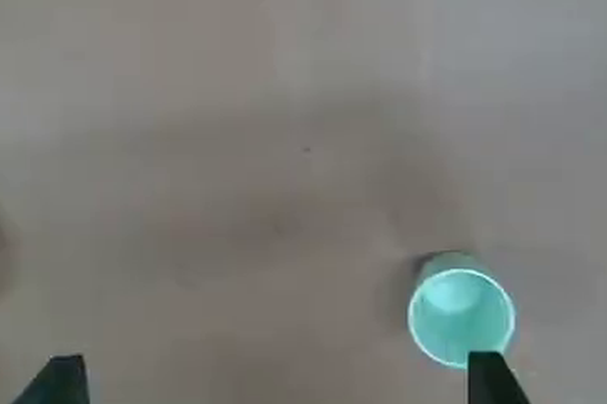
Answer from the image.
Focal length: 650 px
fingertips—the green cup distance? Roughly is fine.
About 434 millimeters.
